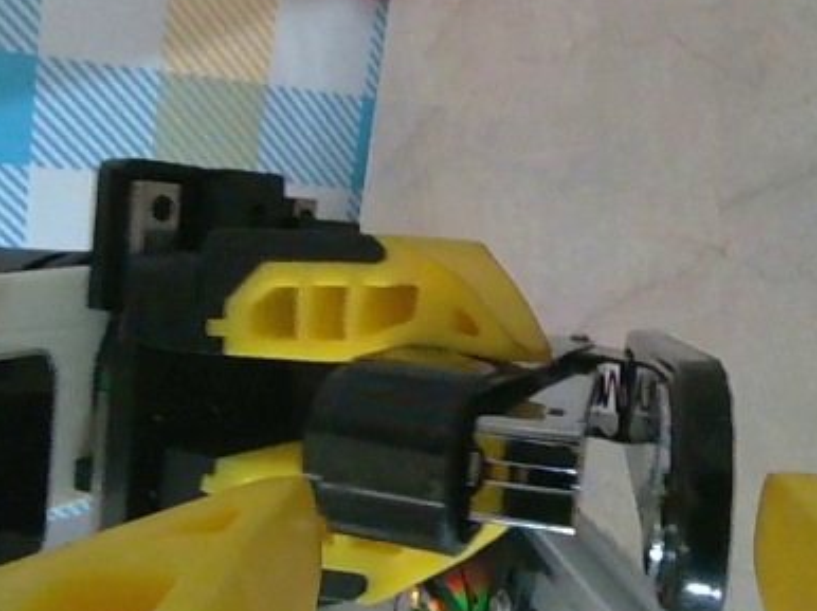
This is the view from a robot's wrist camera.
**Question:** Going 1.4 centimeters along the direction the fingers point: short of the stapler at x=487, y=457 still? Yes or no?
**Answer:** yes

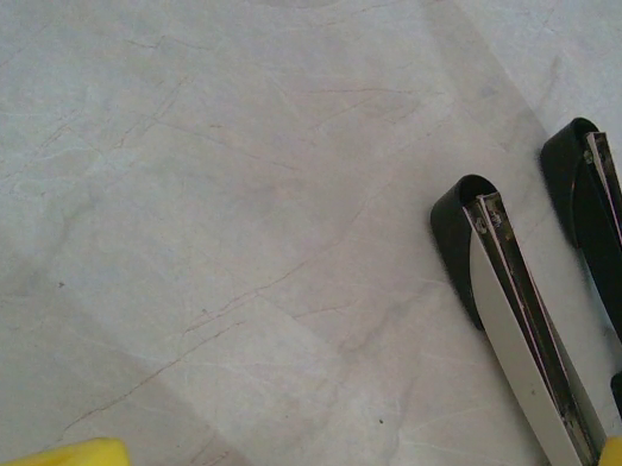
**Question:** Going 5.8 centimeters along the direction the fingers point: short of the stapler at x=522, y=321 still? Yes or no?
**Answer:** yes

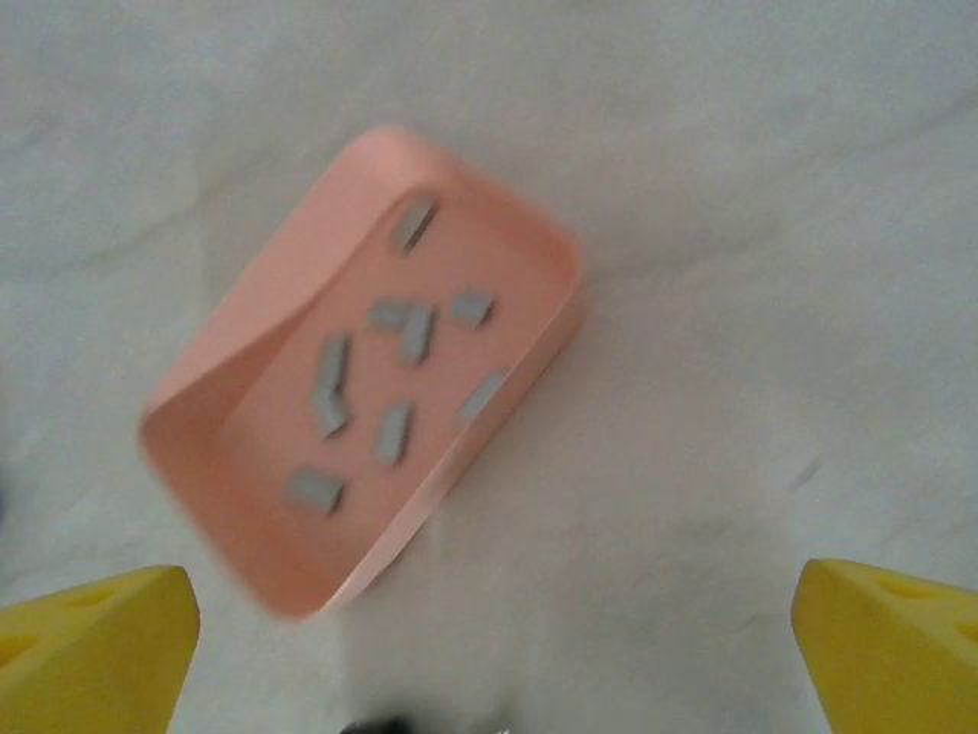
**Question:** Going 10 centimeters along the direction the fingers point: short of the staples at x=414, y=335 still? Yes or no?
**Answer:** yes

